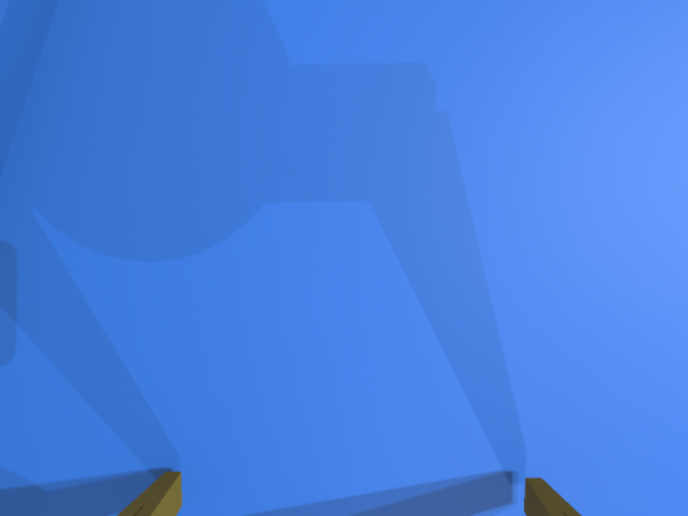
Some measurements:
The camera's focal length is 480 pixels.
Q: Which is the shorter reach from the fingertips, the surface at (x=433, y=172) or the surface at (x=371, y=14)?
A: surface at (x=433, y=172)
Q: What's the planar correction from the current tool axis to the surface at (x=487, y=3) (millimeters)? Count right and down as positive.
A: 31, -115
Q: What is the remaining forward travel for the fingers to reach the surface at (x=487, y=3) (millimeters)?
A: 7
